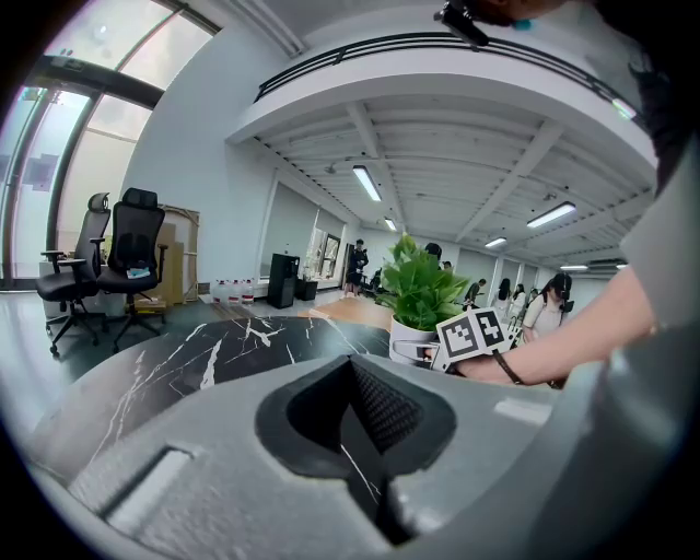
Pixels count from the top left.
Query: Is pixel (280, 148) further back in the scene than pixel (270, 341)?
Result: Yes.
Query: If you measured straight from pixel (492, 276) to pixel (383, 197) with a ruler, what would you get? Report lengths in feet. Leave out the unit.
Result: 12.7
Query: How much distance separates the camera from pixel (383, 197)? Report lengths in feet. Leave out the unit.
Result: 12.2
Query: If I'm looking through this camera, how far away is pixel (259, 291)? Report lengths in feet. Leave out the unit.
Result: 10.0
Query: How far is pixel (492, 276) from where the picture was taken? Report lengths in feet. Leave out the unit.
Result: 13.0
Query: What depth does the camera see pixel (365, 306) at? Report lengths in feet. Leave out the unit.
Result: 6.0
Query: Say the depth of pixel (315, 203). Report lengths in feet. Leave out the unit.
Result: 13.3
